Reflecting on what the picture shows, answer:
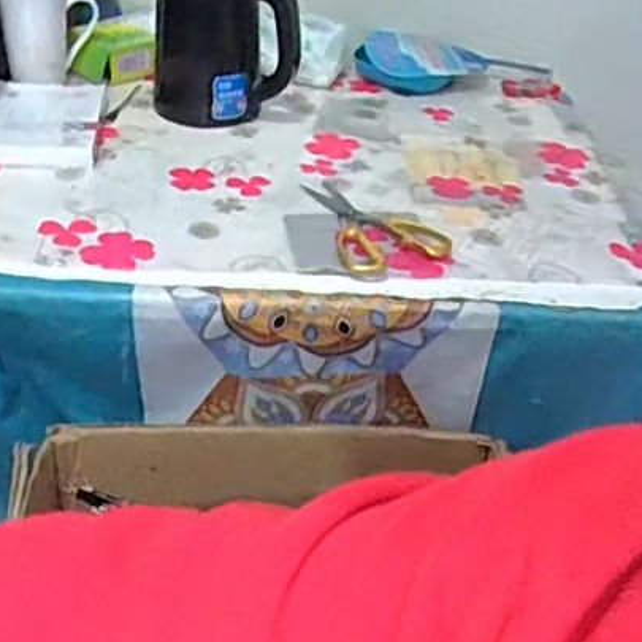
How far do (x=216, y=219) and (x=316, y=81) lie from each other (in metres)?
0.369

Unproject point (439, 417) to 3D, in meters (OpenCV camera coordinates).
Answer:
(0.116, 0.095, 0.874)

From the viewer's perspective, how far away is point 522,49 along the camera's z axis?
1.560 metres

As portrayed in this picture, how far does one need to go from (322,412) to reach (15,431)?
284 mm

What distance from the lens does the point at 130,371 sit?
2.648 ft

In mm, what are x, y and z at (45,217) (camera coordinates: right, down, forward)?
(-260, -97, 843)

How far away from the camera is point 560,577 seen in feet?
0.753

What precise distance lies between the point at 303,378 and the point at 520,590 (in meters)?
0.591

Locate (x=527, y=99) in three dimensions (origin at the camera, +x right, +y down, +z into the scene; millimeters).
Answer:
(274, -295, 1189)

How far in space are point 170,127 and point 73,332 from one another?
0.338 metres

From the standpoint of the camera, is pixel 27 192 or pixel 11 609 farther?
pixel 27 192

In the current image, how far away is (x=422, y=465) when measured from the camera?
855 mm

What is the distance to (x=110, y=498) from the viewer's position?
0.829 m

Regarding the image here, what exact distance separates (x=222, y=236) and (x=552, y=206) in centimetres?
35.8

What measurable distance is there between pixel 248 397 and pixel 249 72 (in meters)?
0.413

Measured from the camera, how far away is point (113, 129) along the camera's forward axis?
3.292 feet

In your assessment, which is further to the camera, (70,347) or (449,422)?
(449,422)

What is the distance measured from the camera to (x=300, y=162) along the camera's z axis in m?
0.981

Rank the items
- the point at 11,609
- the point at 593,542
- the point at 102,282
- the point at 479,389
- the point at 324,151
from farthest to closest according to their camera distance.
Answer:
1. the point at 324,151
2. the point at 479,389
3. the point at 102,282
4. the point at 11,609
5. the point at 593,542

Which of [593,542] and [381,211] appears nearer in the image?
[593,542]

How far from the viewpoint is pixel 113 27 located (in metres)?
1.122

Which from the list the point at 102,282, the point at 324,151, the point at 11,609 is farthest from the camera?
the point at 324,151

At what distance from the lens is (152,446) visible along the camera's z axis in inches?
32.43
